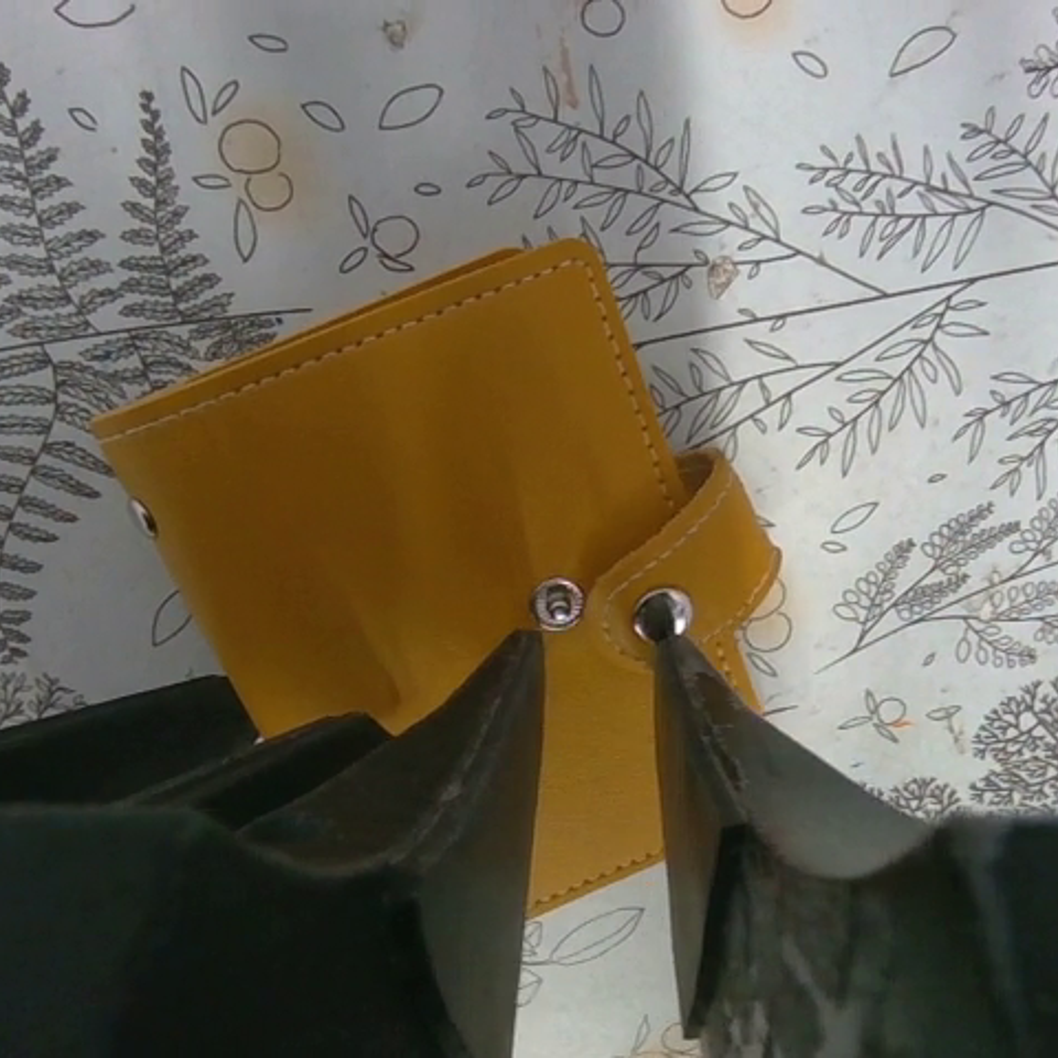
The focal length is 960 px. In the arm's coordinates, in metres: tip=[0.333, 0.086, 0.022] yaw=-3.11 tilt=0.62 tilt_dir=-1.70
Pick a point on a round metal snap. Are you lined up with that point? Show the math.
Round metal snap: at (556, 605)
Spot straight below the gripper: (595, 653)
Gap right in the picture ≈ -0.007 m
Gap up in the picture ≈ 0.008 m
Picture right, in the arm's axes = (cos(yaw), sin(yaw)) = (cos(-3.11), sin(-3.11)) = (-1.000, -0.032)
Picture up, in the arm's axes = (-sin(yaw), cos(yaw)) = (0.032, -1.000)
Move = gap right * picture right + gap up * picture up = -0.007 * (-1.000, -0.032) + 0.008 * (0.032, -1.000) = (0.007, -0.008) m
Target = tip + move = (0.333, 0.086) + (0.007, -0.008) = (0.340, 0.078) m
Distance to move = sqrt(0.007^2 + (-0.008)^2) = 0.011 m
Lined up (within 0.02 m)? 0.011 < 0.02, so yes
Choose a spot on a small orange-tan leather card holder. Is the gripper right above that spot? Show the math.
Small orange-tan leather card holder: at (415, 463)
Spot straight below the gripper: (595, 653)
Gap right in the picture ≈ -0.027 m
Gap up in the picture ≈ 0.032 m
Picture right, in the arm's axes = (cos(yaw), sin(yaw)) = (cos(-3.11), sin(-3.11)) = (-1.000, -0.032)
Picture up, in the arm's axes = (-sin(yaw), cos(yaw)) = (0.032, -1.000)
Move = gap right * picture right + gap up * picture up = -0.027 * (-1.000, -0.032) + 0.032 * (0.032, -1.000) = (0.028, -0.031) m
Target = tip + move = (0.333, 0.086) + (0.028, -0.031) = (0.361, 0.055) m
Distance to move = sqrt(0.028^2 + (-0.031)^2) = 0.042 m
Lined up (within 0.02 m)? 0.042 >= 0.02, so no
